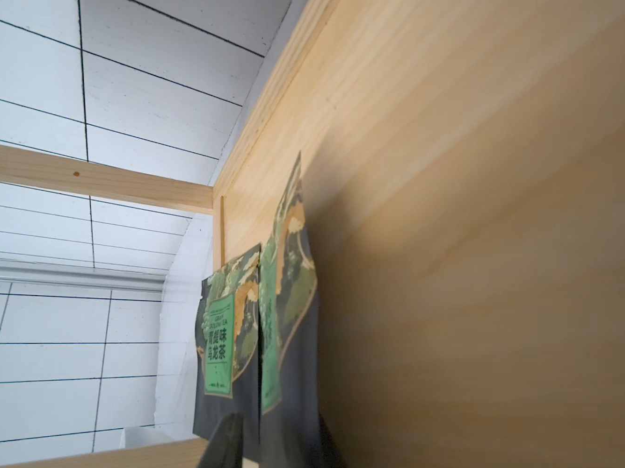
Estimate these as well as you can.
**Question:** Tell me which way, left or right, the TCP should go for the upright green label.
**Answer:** left

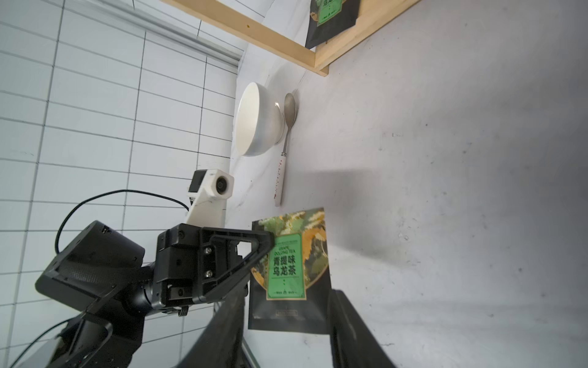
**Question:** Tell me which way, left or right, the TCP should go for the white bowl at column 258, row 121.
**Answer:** left

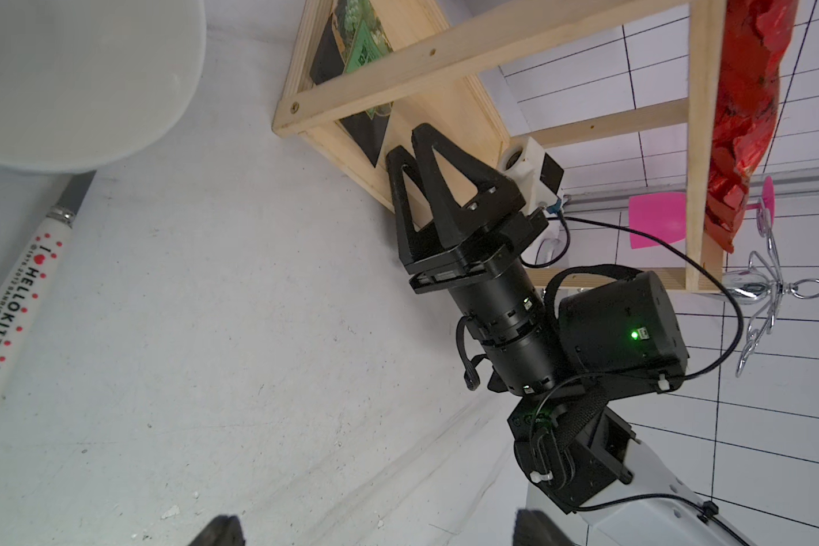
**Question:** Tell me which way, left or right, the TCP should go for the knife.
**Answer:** left

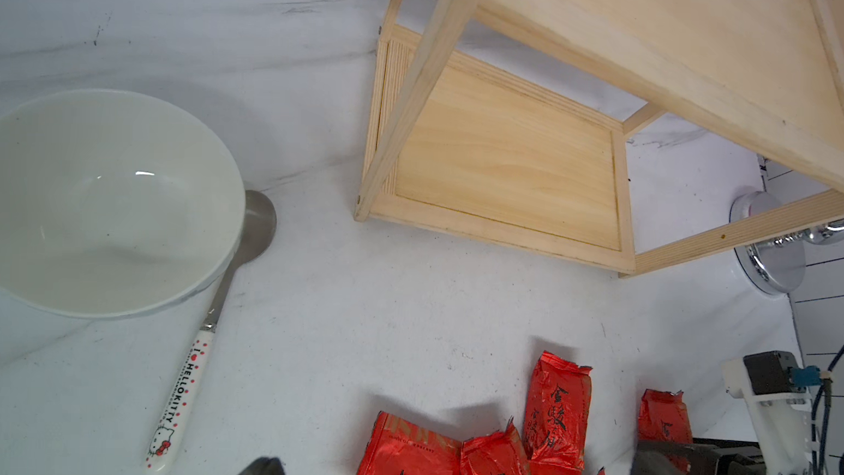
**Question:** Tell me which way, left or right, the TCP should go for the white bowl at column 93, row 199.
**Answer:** left

